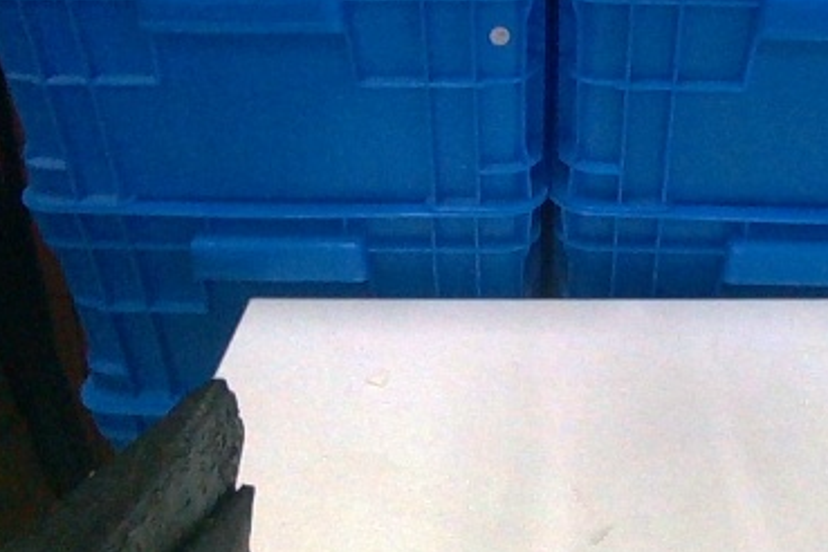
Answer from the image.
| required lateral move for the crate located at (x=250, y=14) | left |
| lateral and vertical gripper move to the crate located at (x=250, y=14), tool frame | left: 15.5 centimeters and down: 7.8 centimeters |
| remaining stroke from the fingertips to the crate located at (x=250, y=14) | 37.1 centimeters |
